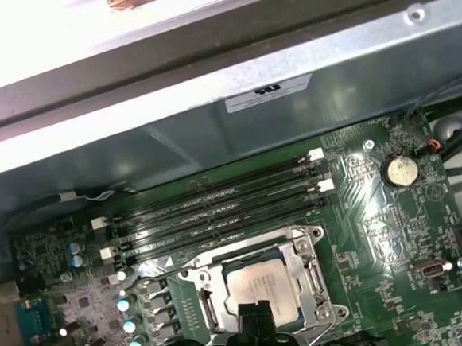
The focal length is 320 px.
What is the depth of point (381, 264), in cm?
21.1
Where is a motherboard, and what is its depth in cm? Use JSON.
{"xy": [336, 227], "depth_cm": 21.4}
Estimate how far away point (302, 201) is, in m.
0.212
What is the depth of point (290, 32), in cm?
6.8
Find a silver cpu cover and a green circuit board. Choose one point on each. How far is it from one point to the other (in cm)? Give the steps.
Silver cpu cover: at (273, 266), depth ~ 20.6 cm
Green circuit board: at (384, 228), depth ~ 21.2 cm
Difference in the image plane ~ 8.0 cm
Depth difference = 21.2 - 20.6 = 0.6 cm
Straight-line distance = sqrt(difference in the image plane**2 + depth difference**2) = sqrt(8.0**2 + 0.6**2) = 8.0 cm
